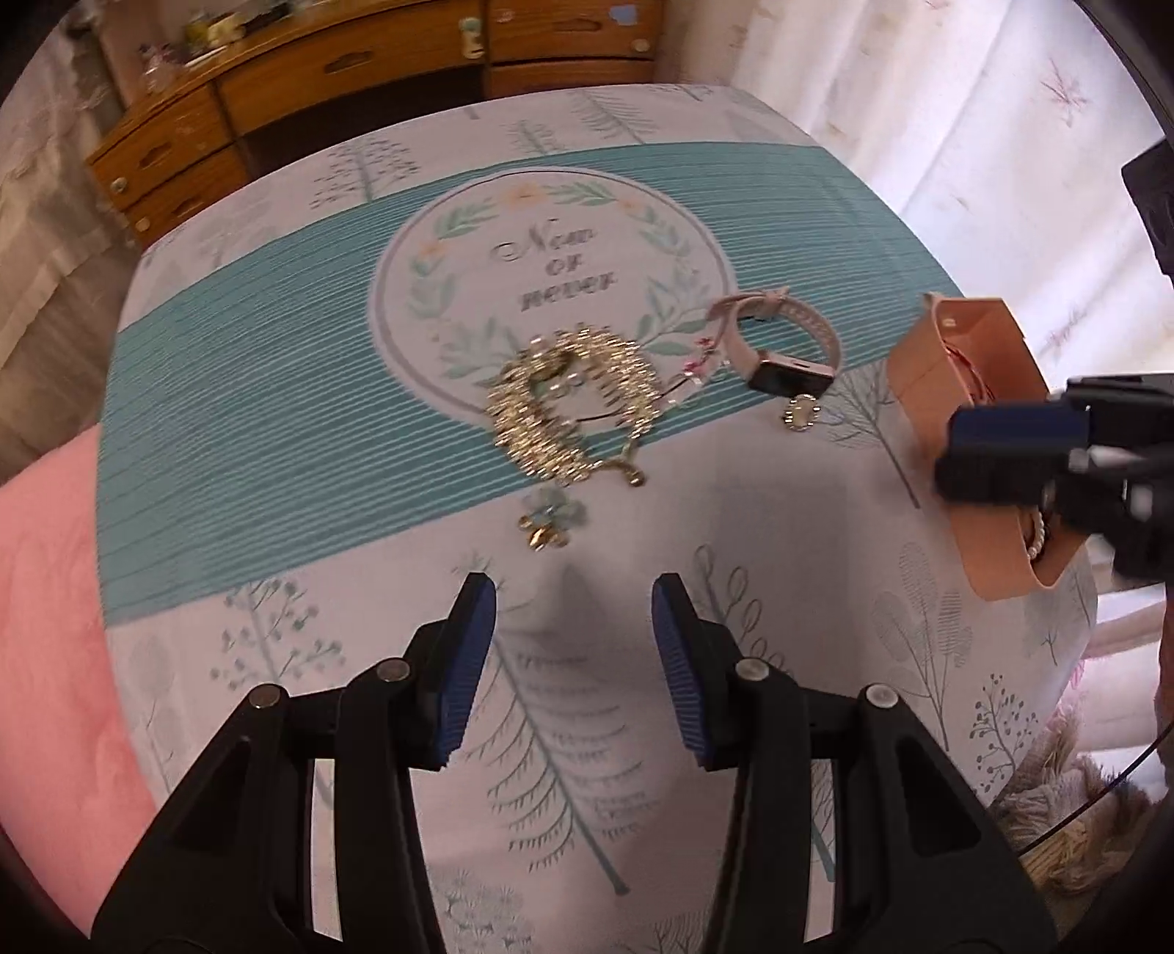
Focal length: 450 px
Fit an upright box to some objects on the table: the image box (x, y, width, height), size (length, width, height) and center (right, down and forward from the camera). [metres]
1. pink smartwatch: [708, 288, 134, 143]; [0.075, 0.066, 0.024]; [0.091, -0.065, 0.206] m

